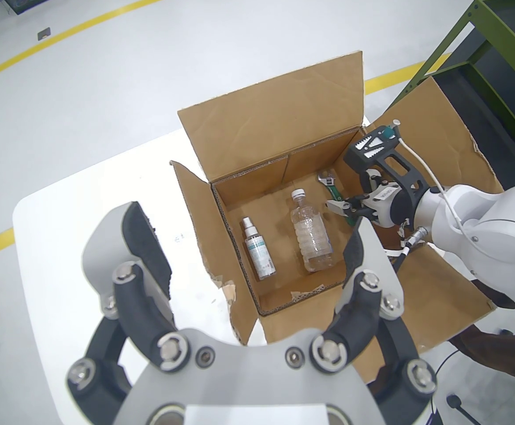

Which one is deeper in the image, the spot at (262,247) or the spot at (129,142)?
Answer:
spot at (129,142)
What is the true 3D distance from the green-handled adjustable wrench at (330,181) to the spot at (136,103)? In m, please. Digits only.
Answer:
1.346
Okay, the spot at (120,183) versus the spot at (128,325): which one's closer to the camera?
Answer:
spot at (128,325)
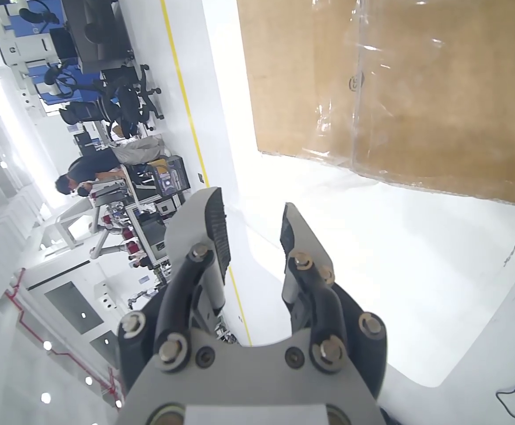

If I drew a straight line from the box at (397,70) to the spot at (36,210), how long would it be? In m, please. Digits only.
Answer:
6.764
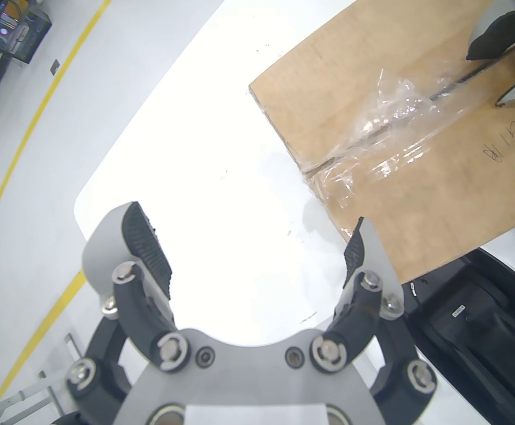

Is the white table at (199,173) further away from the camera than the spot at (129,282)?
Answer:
yes
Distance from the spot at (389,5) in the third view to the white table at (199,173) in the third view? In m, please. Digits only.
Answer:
0.372
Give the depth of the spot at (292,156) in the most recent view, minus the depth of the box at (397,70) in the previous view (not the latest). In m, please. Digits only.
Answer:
0.096
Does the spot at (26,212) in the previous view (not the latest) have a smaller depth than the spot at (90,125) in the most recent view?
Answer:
no
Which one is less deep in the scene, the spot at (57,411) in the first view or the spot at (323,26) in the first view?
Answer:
spot at (57,411) in the first view
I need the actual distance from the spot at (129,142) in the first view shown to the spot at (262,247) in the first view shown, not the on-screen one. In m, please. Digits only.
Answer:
1.186
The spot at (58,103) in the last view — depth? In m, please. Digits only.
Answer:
1.521
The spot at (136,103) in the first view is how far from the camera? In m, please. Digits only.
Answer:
1.266
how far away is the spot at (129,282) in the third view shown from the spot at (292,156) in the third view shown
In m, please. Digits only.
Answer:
0.178
